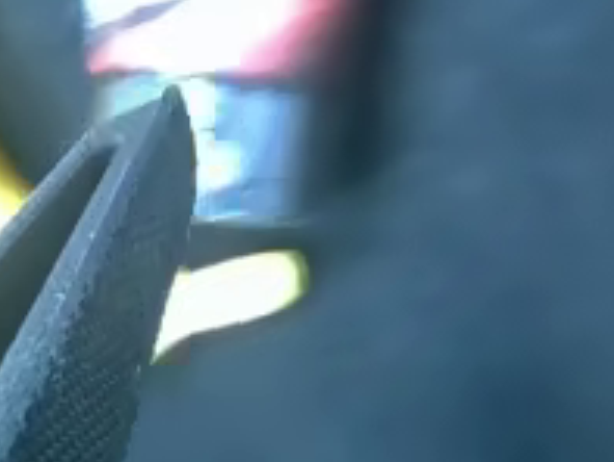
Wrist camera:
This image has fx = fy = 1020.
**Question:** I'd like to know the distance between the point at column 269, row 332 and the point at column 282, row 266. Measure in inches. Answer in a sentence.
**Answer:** The distance of the point at column 269, row 332 from the point at column 282, row 266 is about 1 inch.

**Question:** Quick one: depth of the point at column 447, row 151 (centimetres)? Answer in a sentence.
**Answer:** The camera sees the point at column 447, row 151 at a depth of 23 centimetres.

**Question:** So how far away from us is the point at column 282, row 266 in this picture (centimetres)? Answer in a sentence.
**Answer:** From where the picture was taken, the point at column 282, row 266 is about 24 centimetres away.

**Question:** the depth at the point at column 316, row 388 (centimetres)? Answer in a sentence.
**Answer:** The point at column 316, row 388 has a depth from the camera of 26 centimetres.

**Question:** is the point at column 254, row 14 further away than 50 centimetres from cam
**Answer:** Nope.

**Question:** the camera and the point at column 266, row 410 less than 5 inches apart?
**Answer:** Nope.

